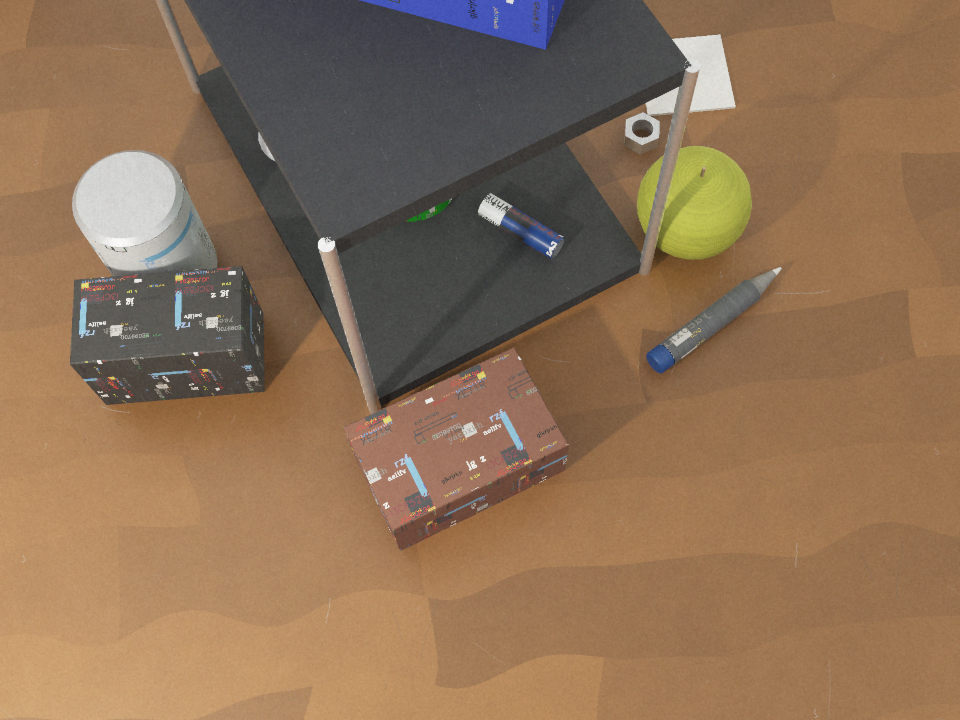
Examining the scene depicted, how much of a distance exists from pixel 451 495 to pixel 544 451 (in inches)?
2.62

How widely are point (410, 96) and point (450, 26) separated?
51 mm

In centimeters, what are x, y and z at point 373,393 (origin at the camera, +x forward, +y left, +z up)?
(80.8, 7.2, -2.3)

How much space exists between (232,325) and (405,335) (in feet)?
0.418

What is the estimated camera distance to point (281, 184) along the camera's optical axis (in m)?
0.900

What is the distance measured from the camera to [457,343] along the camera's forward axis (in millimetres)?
848

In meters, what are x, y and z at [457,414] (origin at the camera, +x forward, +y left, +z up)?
(0.782, 0.015, -0.036)

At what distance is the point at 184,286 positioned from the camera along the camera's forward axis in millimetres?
799

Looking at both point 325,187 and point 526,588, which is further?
point 526,588

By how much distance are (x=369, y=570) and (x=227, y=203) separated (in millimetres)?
307

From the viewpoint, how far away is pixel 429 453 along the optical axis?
77.2cm

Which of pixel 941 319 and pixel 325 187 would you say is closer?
pixel 325 187

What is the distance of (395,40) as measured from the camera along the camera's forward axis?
0.665 m

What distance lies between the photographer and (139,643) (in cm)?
78.7

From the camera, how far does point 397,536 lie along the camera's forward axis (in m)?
0.771

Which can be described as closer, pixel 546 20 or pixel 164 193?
pixel 546 20

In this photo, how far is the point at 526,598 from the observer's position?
2.601ft
